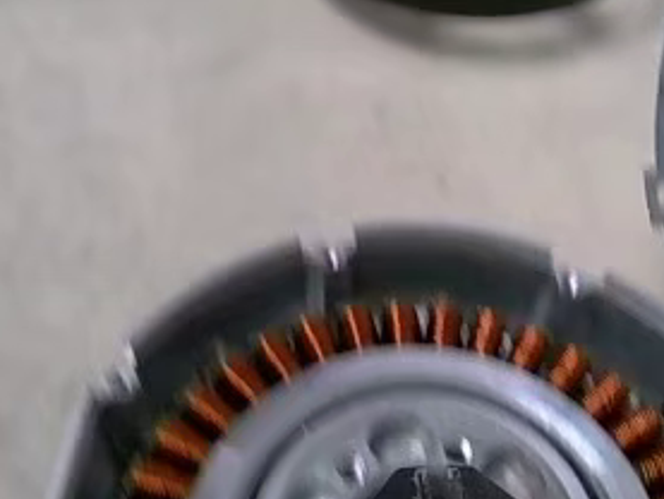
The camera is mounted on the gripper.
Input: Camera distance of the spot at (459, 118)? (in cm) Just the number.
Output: 19.0
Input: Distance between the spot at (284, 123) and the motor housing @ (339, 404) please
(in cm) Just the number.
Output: 8.2
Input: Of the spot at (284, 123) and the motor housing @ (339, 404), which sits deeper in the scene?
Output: spot at (284, 123)
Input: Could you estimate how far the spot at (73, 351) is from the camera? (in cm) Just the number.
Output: 15.0
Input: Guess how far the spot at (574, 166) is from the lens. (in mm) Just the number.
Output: 181
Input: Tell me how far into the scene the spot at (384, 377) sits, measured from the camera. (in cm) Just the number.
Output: 12.0
